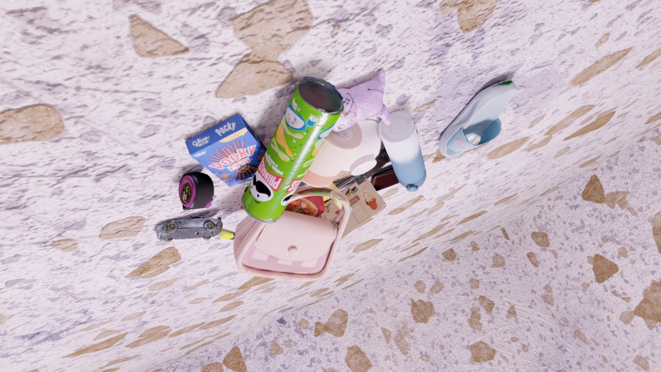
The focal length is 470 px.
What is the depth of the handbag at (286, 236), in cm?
87.7
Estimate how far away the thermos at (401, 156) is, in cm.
91.3
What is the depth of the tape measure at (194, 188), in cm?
72.5
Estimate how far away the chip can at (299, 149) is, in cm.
68.7
